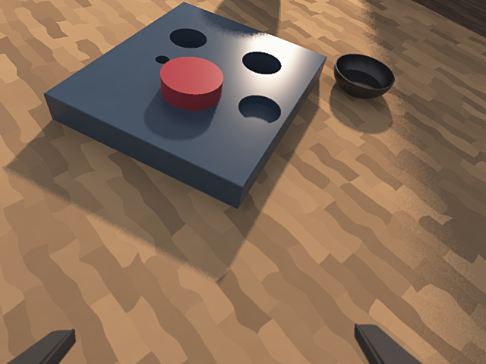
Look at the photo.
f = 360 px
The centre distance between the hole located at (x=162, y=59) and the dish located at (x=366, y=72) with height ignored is 0.182 m.
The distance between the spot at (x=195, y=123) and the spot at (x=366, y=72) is 0.200 m.
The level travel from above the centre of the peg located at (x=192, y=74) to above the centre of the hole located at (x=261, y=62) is 0.074 m.
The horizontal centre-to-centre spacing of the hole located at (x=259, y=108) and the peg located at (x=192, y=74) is 0.053 m.
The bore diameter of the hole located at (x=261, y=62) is 0.034 m.
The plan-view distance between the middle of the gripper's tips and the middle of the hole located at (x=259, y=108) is 0.172 m.
